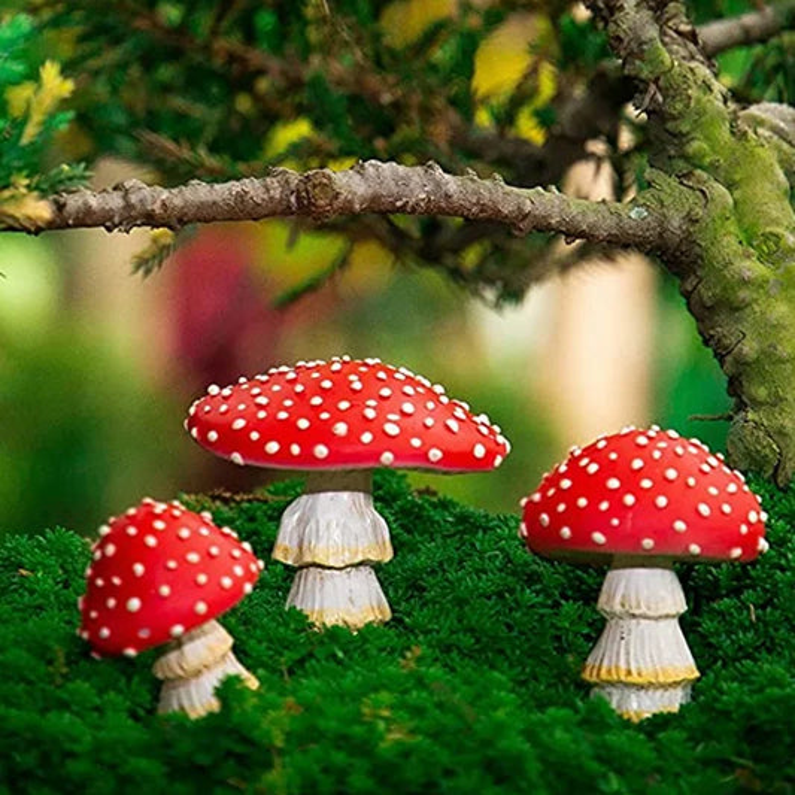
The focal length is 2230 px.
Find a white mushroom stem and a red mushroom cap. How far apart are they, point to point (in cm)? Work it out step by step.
White mushroom stem: pixel (642, 640), depth ~ 55.5 cm
Red mushroom cap: pixel (343, 421), depth ~ 54.9 cm
Offset across the image ~ 9.2 cm
Depth offset = 55.5 - 54.9 = 0.6 cm
Distance = sqrt(offset across the image**2 + depth offset**2) = sqrt(9.2**2 + 0.6**2) = 9.2 cm
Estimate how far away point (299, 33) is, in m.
0.768
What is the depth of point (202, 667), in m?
0.525
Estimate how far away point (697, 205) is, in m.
0.662
